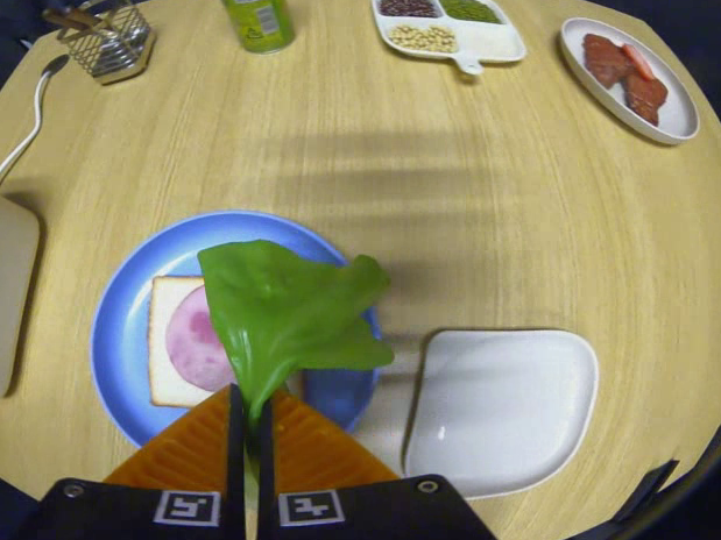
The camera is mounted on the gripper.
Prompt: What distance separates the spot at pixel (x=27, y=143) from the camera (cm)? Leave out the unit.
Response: 31.6

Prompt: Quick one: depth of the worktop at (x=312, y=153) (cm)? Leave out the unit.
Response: 30.3

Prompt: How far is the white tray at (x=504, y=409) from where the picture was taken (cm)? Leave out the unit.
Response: 24.1

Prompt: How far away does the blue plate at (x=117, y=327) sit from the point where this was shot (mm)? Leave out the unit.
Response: 242

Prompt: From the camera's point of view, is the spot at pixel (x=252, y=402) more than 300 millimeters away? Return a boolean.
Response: False

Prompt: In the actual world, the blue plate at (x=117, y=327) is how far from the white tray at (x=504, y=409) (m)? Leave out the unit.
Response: 0.292

